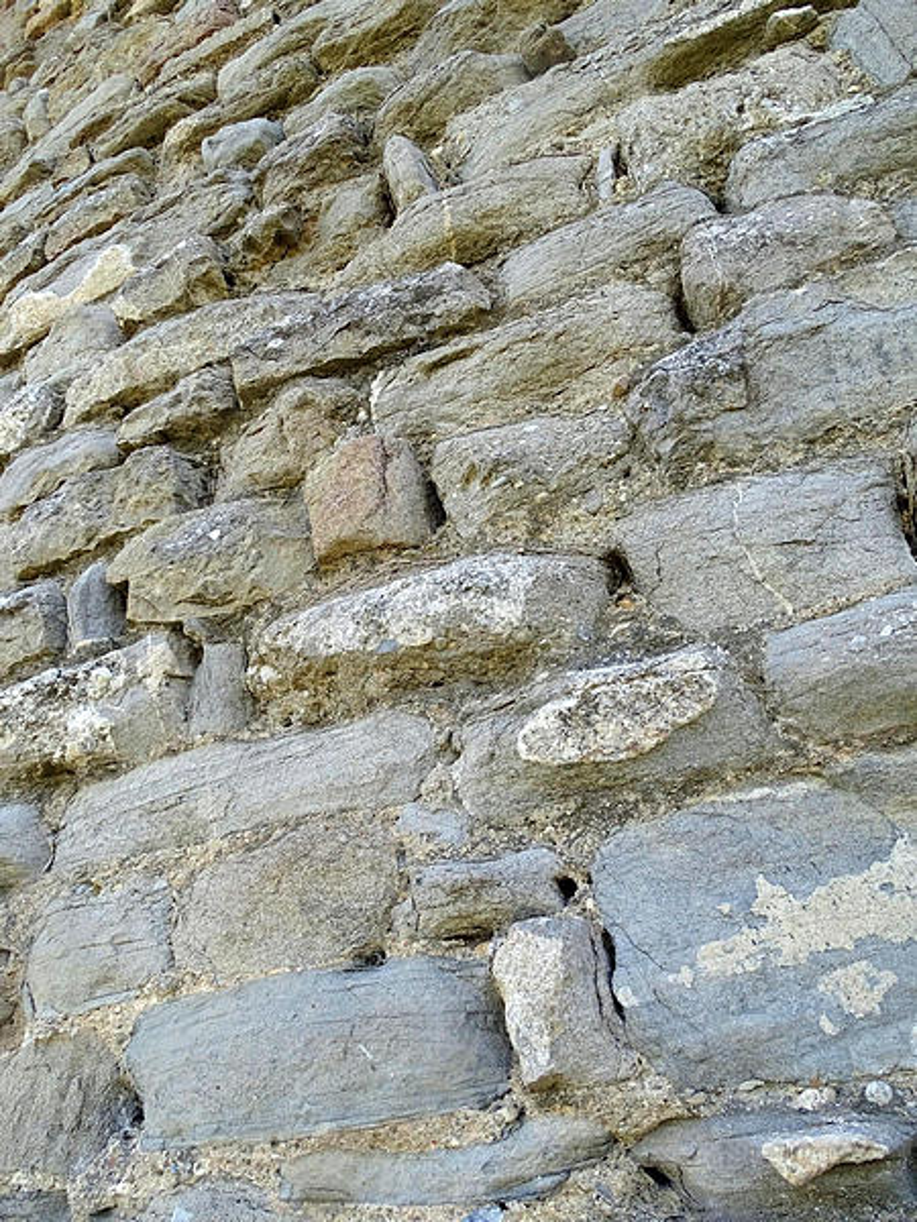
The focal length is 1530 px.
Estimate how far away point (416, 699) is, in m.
1.59
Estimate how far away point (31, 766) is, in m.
1.76
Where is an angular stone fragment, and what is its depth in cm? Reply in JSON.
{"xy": [318, 1053], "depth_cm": 137.7}
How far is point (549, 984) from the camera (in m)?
1.31
